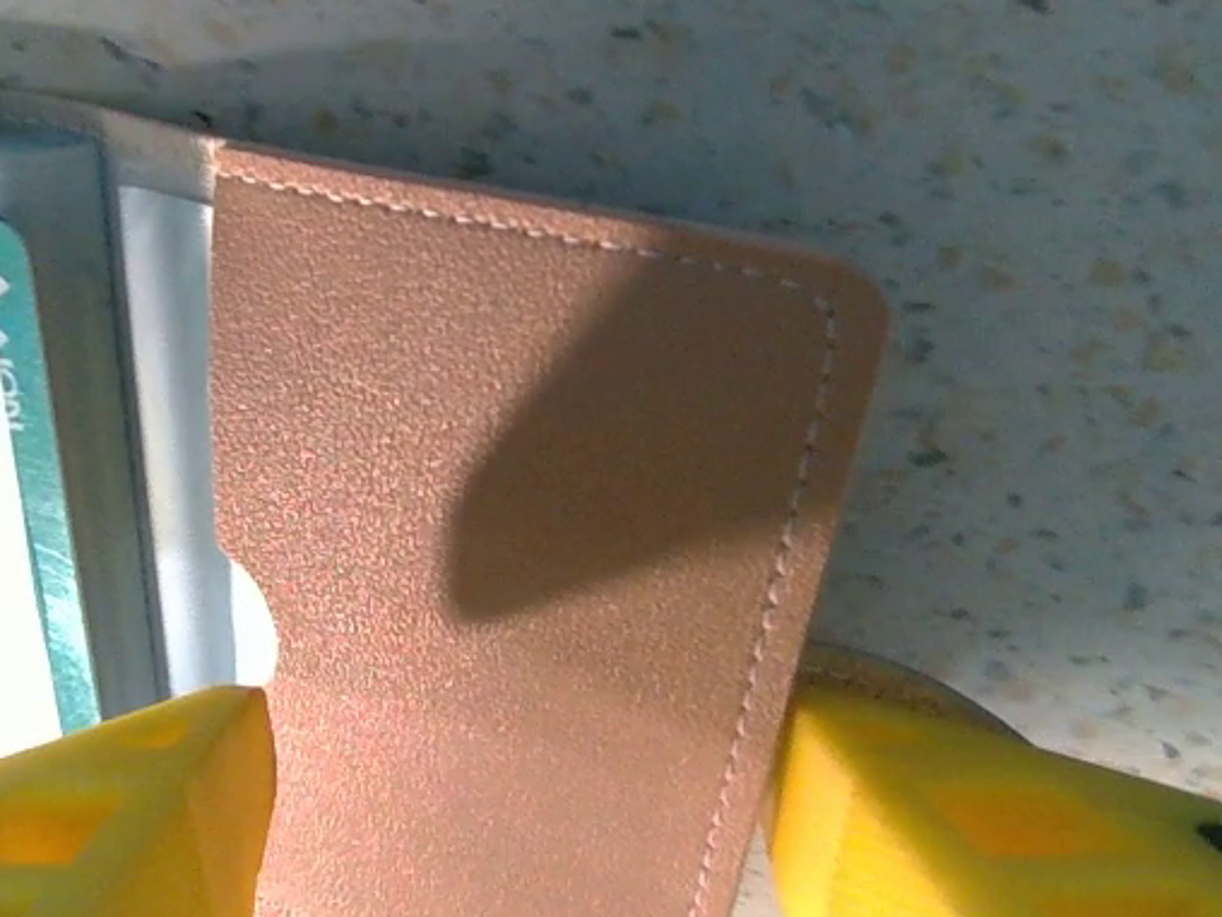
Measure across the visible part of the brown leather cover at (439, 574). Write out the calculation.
Physical span ≈ 5.7 cm
Endpoints: (220, 535), (801, 639)
Apparent span = √((801 − 220)² + (639 − 535)²) = 590 px
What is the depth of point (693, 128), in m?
0.086
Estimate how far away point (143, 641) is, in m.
0.112
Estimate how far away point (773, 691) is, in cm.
8.3
